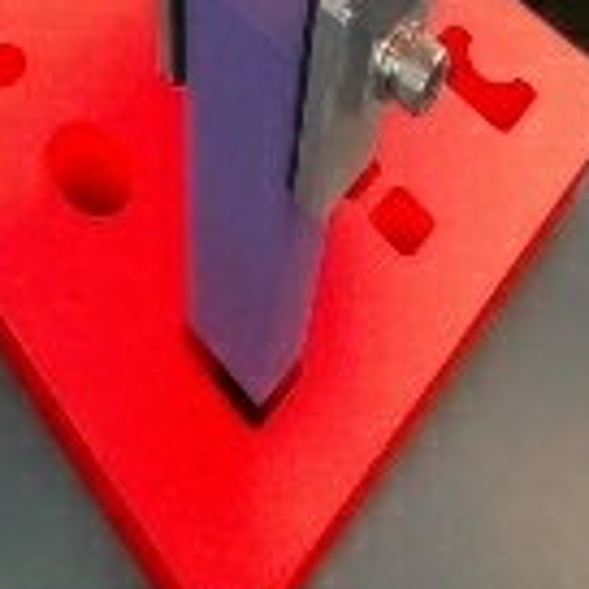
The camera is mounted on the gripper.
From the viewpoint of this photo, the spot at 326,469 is 8.0 in away.
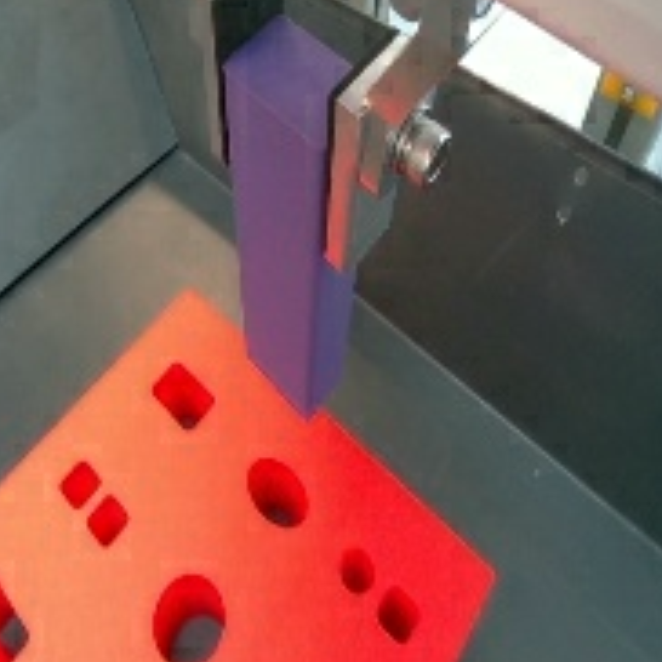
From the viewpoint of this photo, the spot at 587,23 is 2.7 in away.
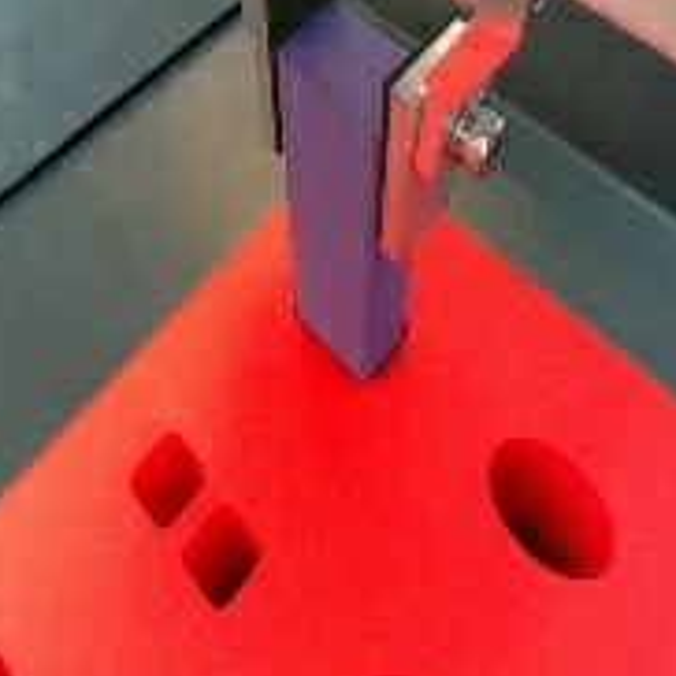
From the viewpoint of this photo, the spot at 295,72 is 5.0 in away.
